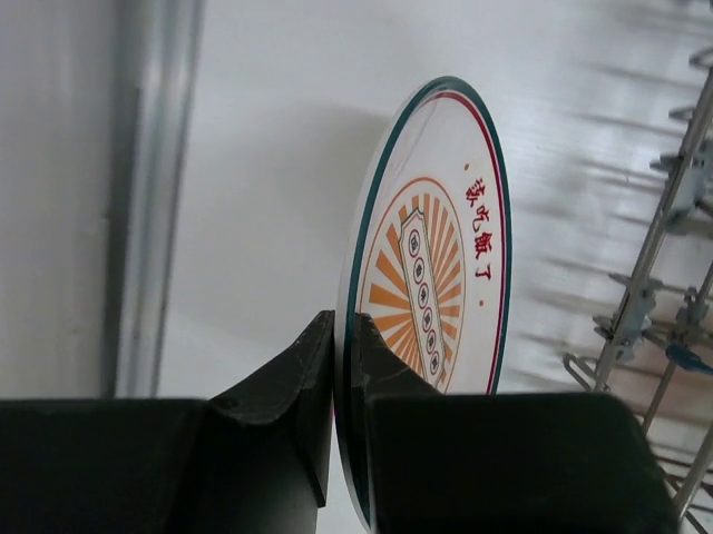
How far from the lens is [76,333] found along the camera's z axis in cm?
38.7

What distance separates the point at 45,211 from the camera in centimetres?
33.3

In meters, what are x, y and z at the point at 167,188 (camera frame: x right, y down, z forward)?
(-0.144, -0.064, 0.326)

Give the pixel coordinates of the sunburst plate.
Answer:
[429, 278]

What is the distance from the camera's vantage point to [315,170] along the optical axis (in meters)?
0.31

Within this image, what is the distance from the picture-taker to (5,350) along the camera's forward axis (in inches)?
13.57

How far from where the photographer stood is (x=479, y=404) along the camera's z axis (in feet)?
0.11

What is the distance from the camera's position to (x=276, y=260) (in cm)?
32.8

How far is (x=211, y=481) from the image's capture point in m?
0.04

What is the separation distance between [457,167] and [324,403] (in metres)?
0.15

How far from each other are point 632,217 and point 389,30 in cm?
20.6

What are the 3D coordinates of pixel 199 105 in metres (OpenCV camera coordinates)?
(-0.113, -0.119, 0.307)

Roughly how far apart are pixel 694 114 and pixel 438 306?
0.696 feet

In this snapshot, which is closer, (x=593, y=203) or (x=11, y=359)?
(x=593, y=203)

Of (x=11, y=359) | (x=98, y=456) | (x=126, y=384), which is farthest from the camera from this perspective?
(x=126, y=384)

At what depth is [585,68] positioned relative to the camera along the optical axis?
0.28 m

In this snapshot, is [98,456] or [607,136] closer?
[98,456]

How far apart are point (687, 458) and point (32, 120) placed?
1.800 ft
